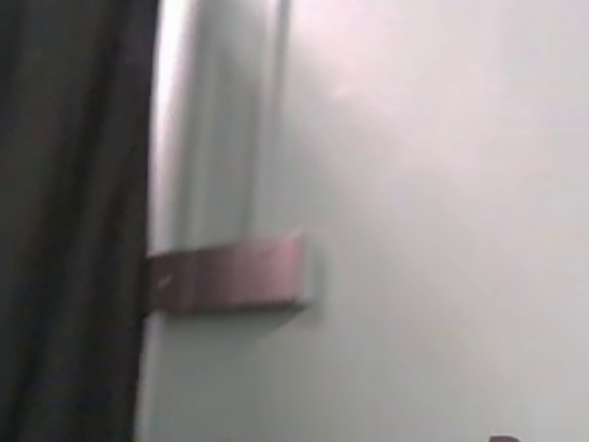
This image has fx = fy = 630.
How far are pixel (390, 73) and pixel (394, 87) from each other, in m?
0.023 m
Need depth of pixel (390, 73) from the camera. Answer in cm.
82.4 cm
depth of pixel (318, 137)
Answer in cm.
86.2 cm
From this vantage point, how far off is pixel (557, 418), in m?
0.609 m
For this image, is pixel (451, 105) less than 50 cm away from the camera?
no
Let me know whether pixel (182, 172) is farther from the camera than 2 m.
no
